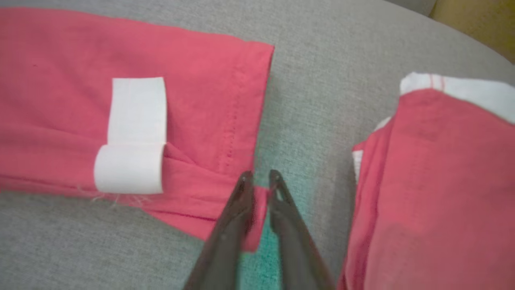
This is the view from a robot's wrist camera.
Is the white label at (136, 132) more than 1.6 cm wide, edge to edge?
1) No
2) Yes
2)
